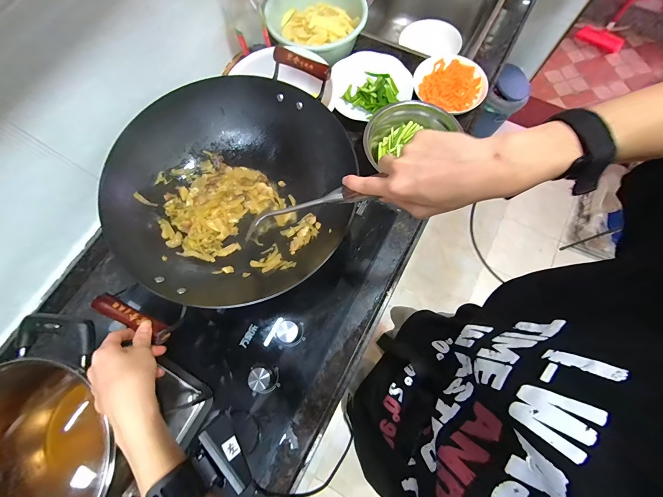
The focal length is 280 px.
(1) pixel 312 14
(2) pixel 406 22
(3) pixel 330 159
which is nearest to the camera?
(3) pixel 330 159

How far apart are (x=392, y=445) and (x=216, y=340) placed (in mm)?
354

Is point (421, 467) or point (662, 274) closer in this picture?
point (662, 274)

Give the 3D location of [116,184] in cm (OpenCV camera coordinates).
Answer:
(-36.2, -10.8, 47.4)

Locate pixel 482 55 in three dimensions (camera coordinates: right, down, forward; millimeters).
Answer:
(405, -519, 754)

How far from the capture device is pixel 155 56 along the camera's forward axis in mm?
564

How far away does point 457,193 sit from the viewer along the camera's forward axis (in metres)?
0.248

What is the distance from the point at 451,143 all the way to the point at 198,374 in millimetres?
547

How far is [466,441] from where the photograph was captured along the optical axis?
0.251 meters

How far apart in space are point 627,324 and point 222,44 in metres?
0.832

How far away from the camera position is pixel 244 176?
1.889 feet

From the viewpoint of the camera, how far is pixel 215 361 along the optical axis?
526 mm

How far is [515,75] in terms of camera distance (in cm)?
140.0

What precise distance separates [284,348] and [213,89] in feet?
1.676

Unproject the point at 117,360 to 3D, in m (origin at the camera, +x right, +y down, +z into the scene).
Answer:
(-0.223, 0.117, 0.293)

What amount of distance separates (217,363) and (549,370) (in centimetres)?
50.6

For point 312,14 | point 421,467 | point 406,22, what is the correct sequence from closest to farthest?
point 421,467 < point 312,14 < point 406,22

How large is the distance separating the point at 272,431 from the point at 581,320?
0.487m

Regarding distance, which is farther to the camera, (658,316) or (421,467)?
(421,467)

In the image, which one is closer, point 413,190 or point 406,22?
point 413,190

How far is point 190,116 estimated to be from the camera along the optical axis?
0.539 meters

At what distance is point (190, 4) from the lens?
57.1 centimetres

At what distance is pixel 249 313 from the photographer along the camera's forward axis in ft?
1.821
